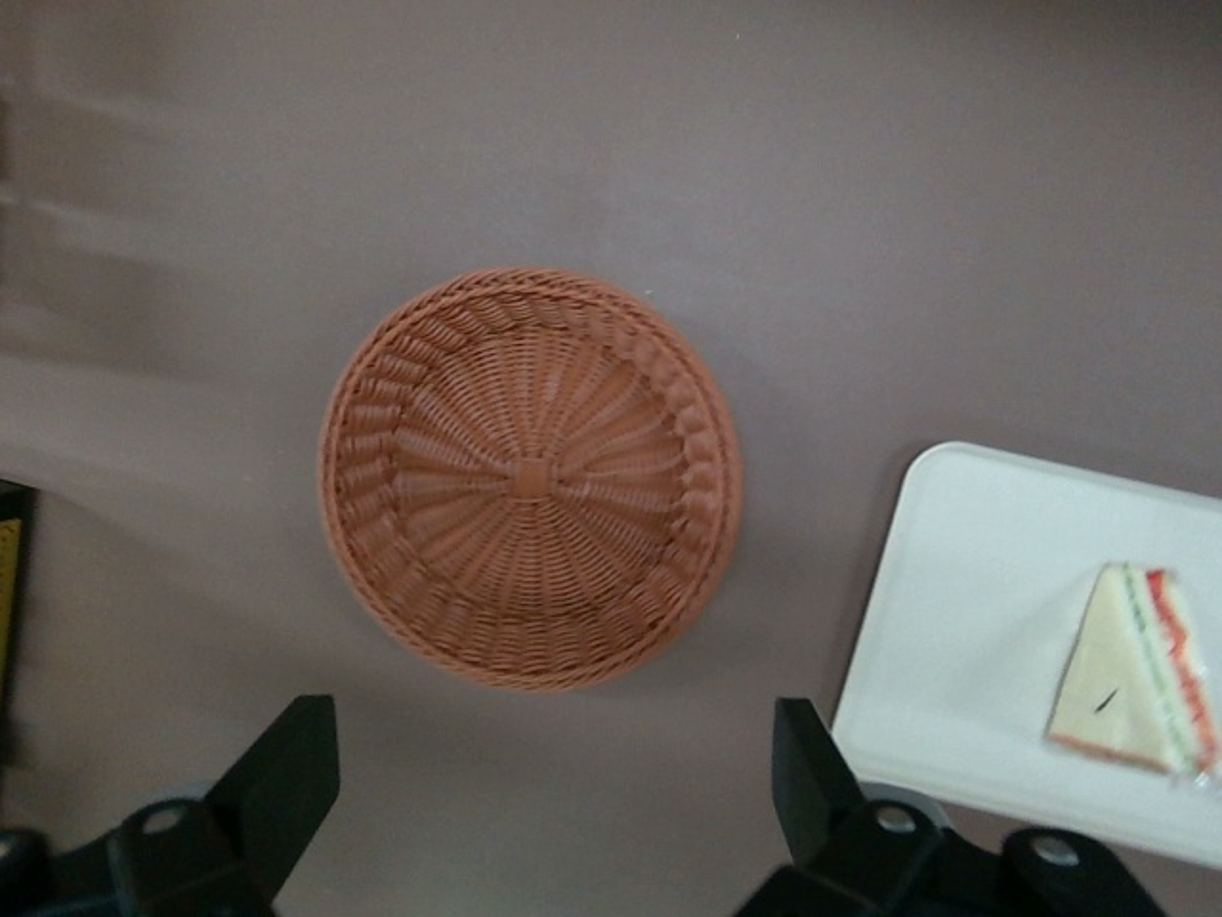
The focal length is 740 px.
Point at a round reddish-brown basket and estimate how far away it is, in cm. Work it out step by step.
Pixel: (531, 467)
Edges: (321, 478), (739, 478)
Size in pixels = 739 - 321 = 418 px
True size ~ 28.9 cm
Distance = focal length * true size / size in pixels = 740 * 28.9 / 418 = 51.2 cm
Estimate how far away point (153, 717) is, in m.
0.617
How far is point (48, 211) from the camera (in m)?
0.565
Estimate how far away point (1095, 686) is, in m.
0.549
